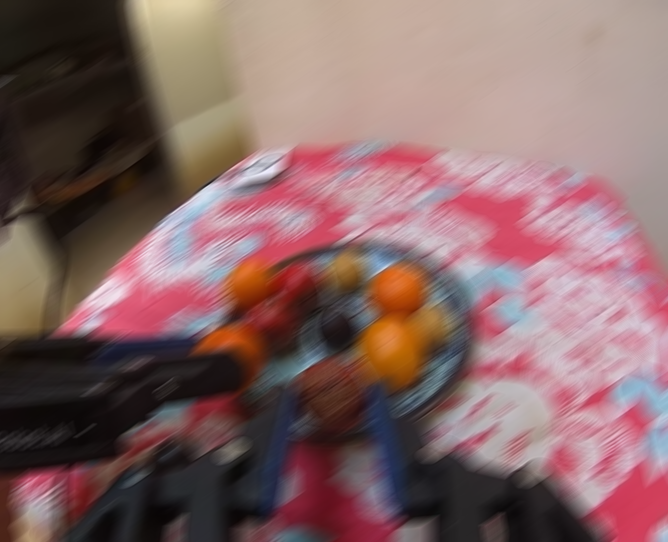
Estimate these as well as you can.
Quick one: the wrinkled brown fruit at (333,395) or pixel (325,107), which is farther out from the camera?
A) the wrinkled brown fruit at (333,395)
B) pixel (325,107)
B
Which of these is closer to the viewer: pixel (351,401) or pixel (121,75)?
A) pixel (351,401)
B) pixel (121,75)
A
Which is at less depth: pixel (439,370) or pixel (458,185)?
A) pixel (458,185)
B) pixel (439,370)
B
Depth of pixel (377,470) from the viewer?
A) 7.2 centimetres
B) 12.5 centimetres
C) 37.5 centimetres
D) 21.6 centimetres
B
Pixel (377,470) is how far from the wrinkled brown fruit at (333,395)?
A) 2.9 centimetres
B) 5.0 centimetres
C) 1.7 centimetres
B
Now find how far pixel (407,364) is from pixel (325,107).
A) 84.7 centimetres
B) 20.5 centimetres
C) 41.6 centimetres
C
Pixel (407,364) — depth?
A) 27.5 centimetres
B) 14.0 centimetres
B
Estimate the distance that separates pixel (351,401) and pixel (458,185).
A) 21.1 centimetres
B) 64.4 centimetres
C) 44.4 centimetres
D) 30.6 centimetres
D
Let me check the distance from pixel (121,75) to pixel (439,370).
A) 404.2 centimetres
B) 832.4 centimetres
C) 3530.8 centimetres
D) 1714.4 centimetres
A
